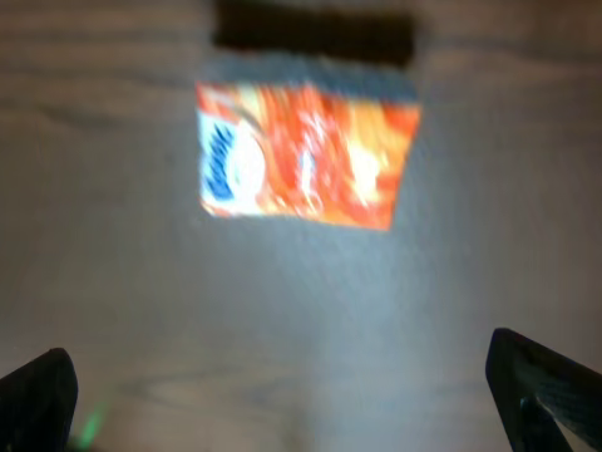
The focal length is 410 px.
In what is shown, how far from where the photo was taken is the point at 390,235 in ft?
0.62

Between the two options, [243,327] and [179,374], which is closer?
[243,327]

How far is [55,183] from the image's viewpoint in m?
0.19

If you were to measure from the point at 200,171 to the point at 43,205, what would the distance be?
0.293 ft

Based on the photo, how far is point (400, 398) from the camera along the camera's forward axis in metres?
0.28

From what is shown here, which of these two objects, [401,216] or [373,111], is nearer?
[373,111]

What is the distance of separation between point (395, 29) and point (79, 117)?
0.13 meters

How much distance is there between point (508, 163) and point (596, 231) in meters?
0.05

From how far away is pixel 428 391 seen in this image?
26.8cm

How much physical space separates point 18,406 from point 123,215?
140 mm

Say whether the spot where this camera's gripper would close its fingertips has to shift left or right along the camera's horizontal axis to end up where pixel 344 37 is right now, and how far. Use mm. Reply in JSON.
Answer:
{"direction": "right", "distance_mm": 22}

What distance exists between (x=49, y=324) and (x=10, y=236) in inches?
3.14

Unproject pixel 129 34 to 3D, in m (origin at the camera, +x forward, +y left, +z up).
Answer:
(0.141, 0.062, 0.069)

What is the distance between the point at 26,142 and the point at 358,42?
0.15 m

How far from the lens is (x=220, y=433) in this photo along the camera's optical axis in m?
0.34

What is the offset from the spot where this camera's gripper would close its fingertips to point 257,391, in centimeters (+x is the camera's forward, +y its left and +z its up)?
(19.4, 2.4, -8.3)

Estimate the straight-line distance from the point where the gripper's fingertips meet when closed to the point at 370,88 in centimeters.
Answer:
10.5

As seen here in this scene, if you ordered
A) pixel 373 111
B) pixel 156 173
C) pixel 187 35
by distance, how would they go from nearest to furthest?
pixel 373 111 → pixel 187 35 → pixel 156 173

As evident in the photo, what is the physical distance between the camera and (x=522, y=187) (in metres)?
0.17

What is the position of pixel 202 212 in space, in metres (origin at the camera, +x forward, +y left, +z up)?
(0.191, 0.047, 0.006)

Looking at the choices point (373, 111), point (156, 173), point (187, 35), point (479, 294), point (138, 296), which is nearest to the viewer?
point (373, 111)

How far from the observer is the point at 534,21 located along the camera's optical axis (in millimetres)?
132

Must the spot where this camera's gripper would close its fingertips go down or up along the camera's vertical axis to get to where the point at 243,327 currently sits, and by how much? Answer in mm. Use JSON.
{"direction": "down", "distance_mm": 26}

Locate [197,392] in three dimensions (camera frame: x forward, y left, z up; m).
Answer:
(0.299, 0.077, -0.124)

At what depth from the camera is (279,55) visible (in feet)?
0.47

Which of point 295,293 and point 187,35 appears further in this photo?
point 295,293

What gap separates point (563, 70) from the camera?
14.0 centimetres
